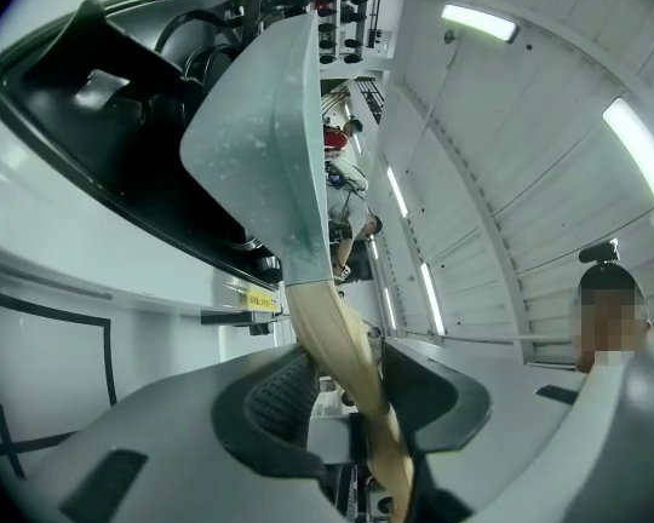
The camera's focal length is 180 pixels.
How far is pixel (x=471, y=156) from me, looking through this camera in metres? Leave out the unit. 1.70
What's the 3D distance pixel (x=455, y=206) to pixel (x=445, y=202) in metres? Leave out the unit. 0.27
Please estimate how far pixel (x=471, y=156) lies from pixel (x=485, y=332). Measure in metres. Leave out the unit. 2.51
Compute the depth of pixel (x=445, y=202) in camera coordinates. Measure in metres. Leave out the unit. 2.45
